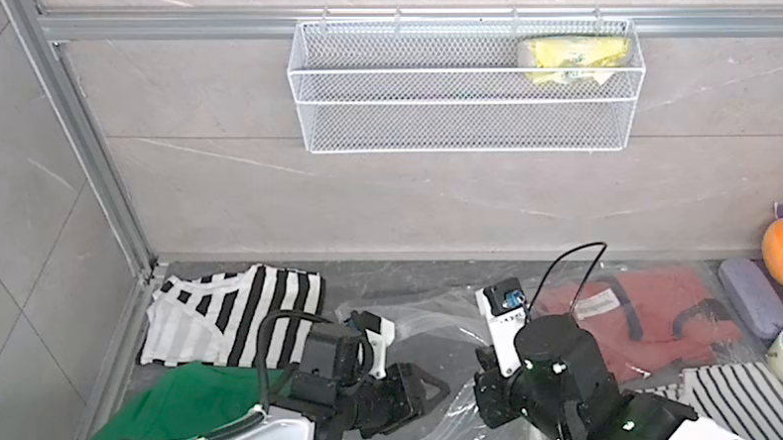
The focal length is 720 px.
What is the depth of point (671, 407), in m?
0.603
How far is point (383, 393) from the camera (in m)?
0.841
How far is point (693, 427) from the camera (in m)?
0.581
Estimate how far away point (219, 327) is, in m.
1.130
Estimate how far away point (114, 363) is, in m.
1.157
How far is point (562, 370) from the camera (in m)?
0.602
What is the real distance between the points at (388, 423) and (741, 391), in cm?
53.5
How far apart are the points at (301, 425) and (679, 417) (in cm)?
34.1
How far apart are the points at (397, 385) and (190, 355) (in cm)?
41.9
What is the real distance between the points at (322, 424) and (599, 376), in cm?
27.1
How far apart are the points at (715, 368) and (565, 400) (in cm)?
53.6
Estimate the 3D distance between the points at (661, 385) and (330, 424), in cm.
53.8
